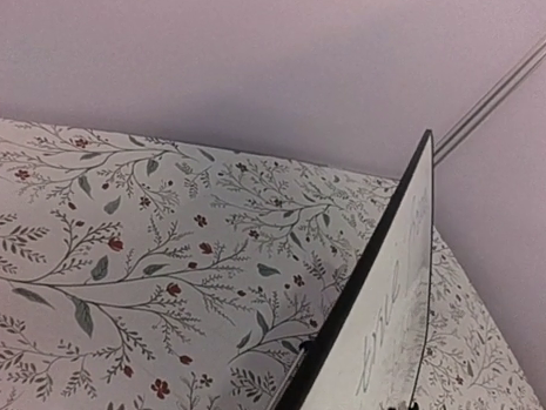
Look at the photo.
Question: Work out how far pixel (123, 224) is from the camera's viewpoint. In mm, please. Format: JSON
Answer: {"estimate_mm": 402}

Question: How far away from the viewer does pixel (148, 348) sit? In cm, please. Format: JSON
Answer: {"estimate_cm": 32.7}

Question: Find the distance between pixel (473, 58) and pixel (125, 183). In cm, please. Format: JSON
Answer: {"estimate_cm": 65.8}

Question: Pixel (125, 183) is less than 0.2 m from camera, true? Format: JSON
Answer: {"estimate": false}

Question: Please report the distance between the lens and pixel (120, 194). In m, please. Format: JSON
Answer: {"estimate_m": 0.427}

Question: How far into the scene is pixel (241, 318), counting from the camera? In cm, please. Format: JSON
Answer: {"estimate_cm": 40.7}

